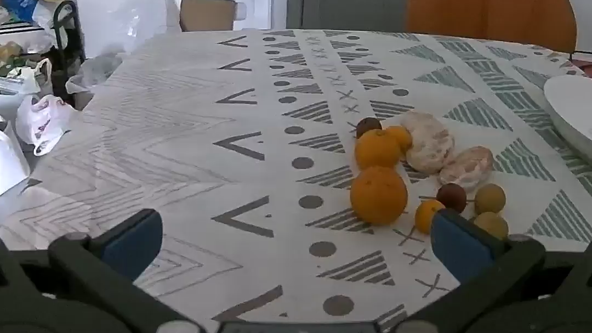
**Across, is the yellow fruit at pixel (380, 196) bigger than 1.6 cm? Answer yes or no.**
yes

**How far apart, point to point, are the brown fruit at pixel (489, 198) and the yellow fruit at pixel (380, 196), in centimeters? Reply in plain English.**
Estimated: 9.3 cm.

